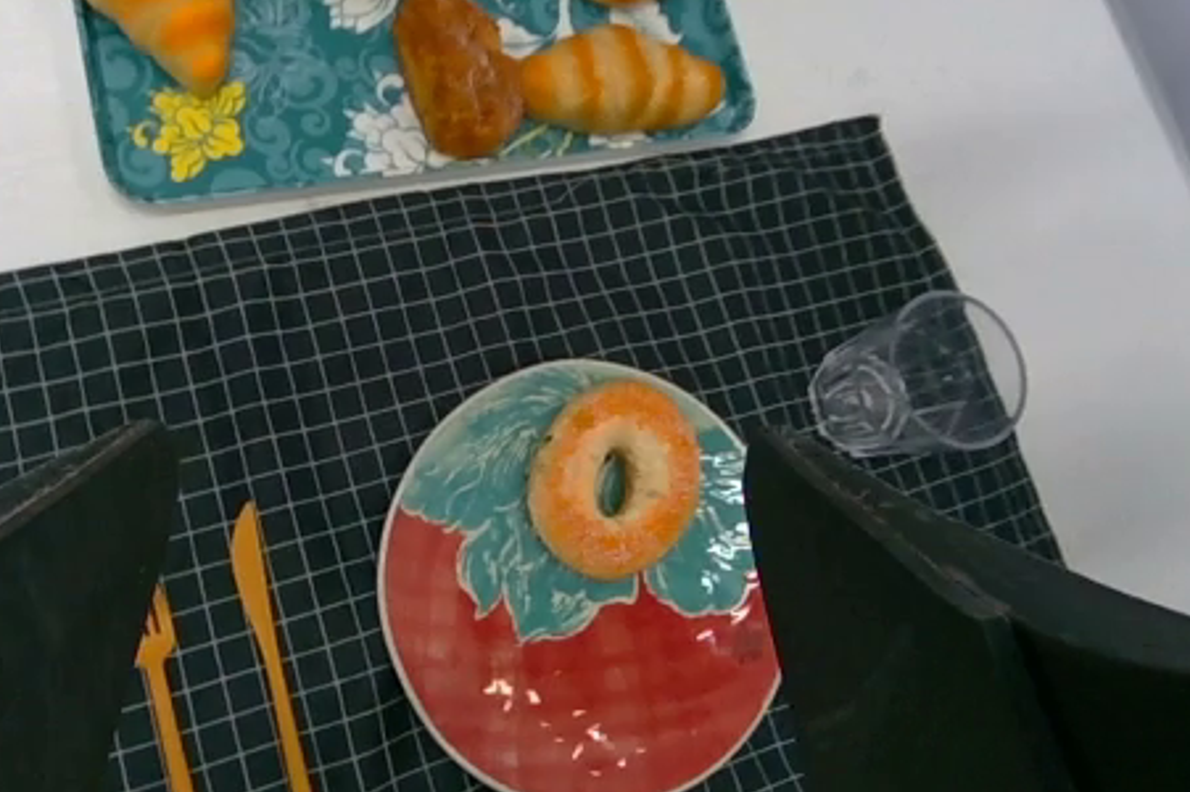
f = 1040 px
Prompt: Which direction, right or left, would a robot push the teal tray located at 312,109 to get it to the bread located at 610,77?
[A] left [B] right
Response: B

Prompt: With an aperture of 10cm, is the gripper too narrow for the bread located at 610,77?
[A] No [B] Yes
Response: A

